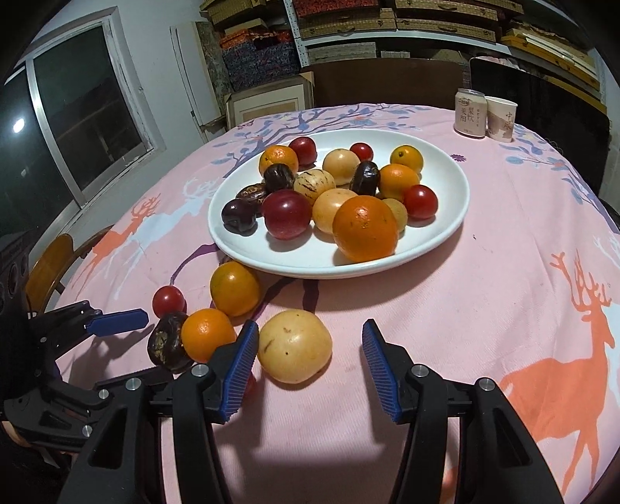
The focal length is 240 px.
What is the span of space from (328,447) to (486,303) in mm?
134

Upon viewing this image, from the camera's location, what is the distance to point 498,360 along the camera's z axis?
0.101 metres

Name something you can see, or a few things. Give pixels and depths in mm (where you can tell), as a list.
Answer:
- orange-yellow tomato [235, 289]: 151 mm
- wooden chair [50, 268]
- yellow fruit [295, 345]: 115 mm

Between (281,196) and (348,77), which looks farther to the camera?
(348,77)

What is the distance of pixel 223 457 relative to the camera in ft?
0.325

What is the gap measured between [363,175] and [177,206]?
27.3 centimetres

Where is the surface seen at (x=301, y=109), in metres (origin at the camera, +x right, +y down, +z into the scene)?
(-0.060, -0.886, 1.161)

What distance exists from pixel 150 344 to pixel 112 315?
0.154 ft

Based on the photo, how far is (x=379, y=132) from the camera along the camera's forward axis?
0.896 ft

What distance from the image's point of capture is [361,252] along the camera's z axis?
14.4cm

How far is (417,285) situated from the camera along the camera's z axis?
154mm

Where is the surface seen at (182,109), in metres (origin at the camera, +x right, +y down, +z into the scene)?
(-0.804, -0.960, 1.092)

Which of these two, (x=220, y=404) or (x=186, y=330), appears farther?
(x=186, y=330)

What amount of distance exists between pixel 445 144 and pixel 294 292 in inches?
13.55

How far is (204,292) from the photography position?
0.193 meters

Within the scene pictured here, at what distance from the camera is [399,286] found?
0.516 ft

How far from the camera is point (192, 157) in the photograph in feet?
1.570

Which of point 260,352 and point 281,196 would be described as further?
point 281,196
